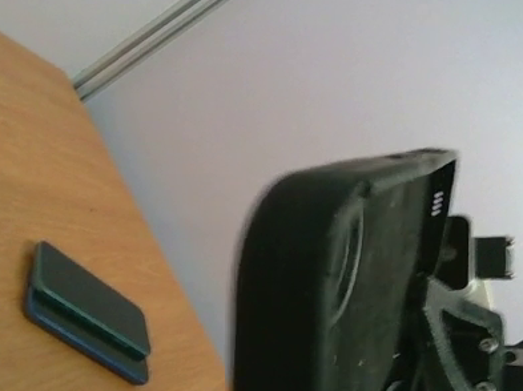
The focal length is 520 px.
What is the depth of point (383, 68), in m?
0.765
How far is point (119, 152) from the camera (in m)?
0.837
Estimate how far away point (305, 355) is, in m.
0.064
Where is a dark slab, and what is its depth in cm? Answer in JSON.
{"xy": [88, 314], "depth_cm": 47.6}
